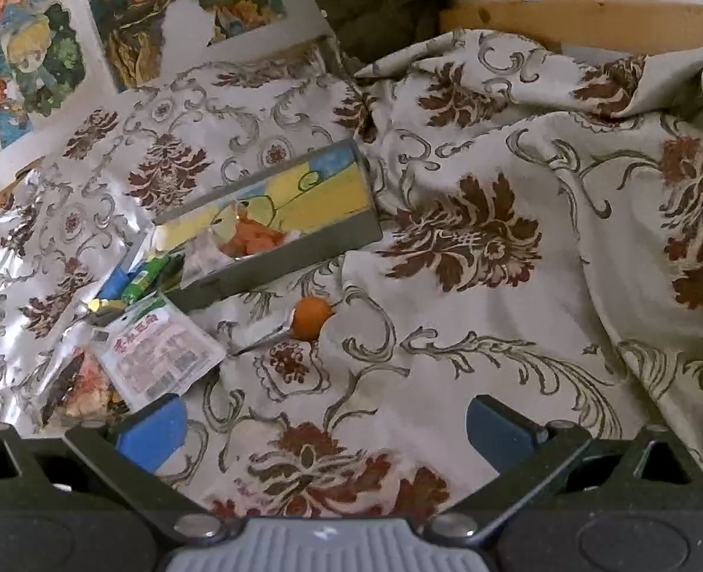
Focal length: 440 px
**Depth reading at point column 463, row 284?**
0.332 m.

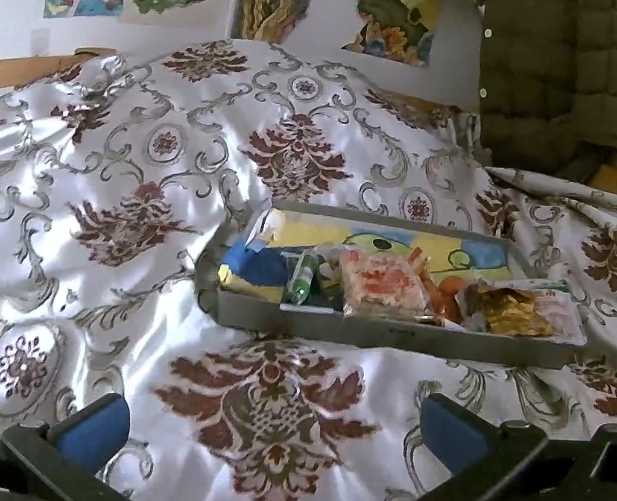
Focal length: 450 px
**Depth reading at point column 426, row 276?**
0.478 m.

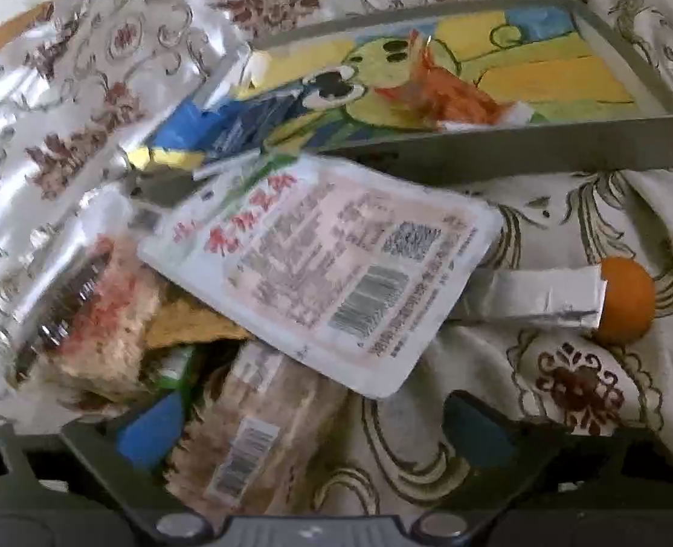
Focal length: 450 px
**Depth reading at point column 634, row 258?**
0.165 m.

